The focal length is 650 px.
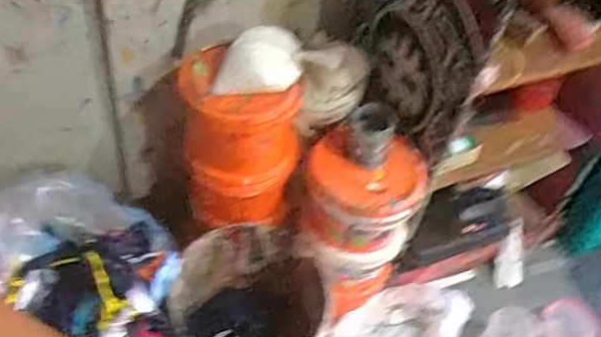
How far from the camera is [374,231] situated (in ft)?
4.247

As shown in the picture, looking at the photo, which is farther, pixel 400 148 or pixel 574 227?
pixel 574 227

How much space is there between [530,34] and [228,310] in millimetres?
838

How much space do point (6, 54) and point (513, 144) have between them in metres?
1.113

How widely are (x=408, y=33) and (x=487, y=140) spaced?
0.392 meters

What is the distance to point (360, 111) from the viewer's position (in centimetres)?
127.3

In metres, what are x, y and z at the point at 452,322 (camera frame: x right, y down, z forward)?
(0.339, 0.347, 1.537)

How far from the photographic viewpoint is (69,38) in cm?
116.2

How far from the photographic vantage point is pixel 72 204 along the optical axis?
1.250 metres

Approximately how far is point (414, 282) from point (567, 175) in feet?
1.487

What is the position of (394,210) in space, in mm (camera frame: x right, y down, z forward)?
(174, 78, 1257)

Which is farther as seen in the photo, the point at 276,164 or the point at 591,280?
the point at 591,280

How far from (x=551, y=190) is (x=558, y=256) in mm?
231

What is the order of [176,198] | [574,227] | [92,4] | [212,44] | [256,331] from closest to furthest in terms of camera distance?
1. [92,4]
2. [212,44]
3. [256,331]
4. [176,198]
5. [574,227]

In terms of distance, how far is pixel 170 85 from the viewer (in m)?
1.308

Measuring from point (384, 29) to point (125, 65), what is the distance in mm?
518

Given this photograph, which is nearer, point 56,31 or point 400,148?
point 56,31

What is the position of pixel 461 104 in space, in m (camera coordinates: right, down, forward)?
(0.283, -0.116, 1.184)

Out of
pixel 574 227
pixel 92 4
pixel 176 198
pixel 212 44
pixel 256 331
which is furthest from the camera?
pixel 574 227

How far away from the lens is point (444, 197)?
153.6 cm

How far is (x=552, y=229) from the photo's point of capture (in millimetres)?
1780

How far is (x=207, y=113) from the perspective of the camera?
1.104m

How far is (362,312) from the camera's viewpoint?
1569 mm
